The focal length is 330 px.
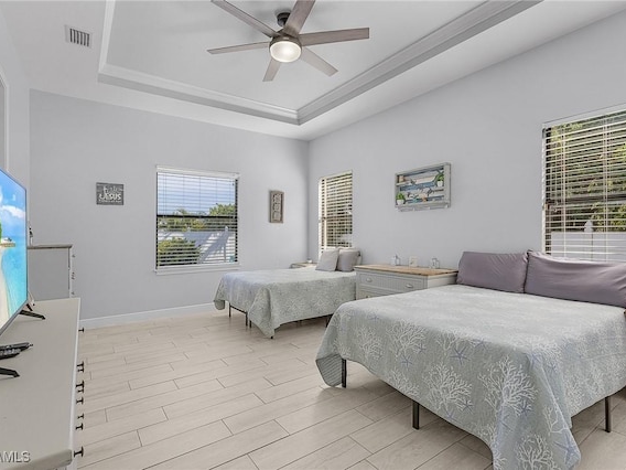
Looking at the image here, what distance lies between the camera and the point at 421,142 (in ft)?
13.8

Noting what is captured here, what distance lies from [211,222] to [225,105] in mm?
1757

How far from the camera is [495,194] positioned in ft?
11.3

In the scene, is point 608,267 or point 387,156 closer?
point 608,267

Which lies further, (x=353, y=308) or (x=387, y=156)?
(x=387, y=156)

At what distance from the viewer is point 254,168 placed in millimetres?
5587

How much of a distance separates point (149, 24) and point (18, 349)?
294 cm

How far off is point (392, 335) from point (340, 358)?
65cm

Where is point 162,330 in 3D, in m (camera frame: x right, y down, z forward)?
(-1.86, 1.18, 4.08)

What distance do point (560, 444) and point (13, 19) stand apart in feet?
14.3

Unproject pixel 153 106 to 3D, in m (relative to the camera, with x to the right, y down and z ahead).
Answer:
(-2.13, -1.71, 4.41)

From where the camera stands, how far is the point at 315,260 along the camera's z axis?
19.9 ft

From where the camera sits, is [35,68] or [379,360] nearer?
[379,360]

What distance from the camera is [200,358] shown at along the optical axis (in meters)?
3.19

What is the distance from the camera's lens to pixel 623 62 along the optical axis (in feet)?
8.68

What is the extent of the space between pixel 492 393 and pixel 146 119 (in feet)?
16.2

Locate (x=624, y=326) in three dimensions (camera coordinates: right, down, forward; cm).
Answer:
(203, 59, 222)

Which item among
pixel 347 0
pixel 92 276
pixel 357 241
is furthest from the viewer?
pixel 357 241

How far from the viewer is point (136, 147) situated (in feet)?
14.8

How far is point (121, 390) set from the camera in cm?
254

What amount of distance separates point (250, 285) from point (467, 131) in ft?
9.86

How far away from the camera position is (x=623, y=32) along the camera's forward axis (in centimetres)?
264

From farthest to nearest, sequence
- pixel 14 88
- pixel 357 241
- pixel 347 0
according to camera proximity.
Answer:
1. pixel 357 241
2. pixel 14 88
3. pixel 347 0
